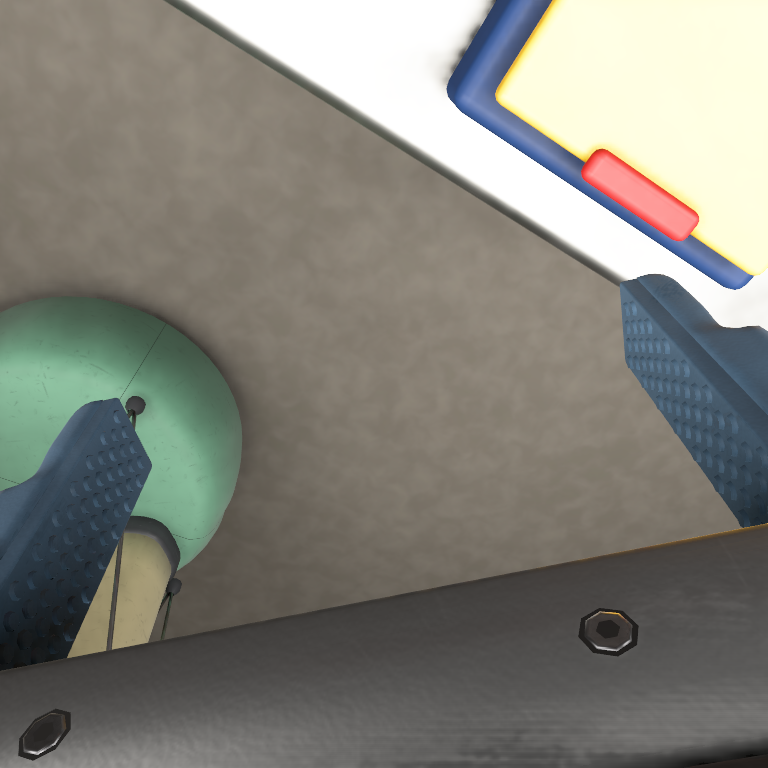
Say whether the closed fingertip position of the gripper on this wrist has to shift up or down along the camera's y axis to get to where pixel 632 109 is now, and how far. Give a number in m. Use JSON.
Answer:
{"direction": "up", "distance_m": 0.075}

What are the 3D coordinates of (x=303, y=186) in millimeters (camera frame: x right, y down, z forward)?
(-128, -314, 1092)

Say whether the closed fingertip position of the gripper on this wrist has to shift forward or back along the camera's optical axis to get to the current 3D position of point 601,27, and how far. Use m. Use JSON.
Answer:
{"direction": "forward", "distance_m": 0.028}

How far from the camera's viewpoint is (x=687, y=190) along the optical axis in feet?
0.67

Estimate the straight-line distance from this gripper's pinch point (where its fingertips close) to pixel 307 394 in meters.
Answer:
1.14

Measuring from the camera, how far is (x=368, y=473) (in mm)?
1373

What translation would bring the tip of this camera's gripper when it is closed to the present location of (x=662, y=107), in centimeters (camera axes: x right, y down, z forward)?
(8.0, -7.6, 3.9)

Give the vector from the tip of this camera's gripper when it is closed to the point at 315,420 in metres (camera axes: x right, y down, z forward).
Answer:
(-0.128, 0.071, 1.155)

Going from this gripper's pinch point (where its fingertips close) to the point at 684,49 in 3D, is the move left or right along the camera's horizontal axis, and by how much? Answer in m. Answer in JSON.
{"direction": "right", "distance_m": 0.083}

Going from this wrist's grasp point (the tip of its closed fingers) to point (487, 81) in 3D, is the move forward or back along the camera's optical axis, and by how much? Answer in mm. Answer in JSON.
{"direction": "forward", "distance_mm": 45}

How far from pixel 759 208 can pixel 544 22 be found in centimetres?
8.6

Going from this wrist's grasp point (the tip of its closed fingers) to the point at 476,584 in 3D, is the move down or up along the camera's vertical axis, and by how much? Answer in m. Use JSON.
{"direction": "down", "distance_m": 0.020}

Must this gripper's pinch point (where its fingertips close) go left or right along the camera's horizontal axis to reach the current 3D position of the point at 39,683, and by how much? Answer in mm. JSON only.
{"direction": "left", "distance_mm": 31}

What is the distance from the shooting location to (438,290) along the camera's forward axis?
1186 mm

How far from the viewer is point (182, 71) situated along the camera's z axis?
100.6cm

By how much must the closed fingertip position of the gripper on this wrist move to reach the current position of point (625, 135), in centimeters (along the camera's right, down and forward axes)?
(7.1, -6.9, 4.2)

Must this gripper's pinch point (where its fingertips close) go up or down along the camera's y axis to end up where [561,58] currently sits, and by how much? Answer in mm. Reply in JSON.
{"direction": "up", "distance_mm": 86}

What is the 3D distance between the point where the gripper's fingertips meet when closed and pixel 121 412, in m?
0.06

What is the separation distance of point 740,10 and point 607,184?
5.3 cm

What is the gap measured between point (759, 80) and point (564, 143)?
5.4 centimetres
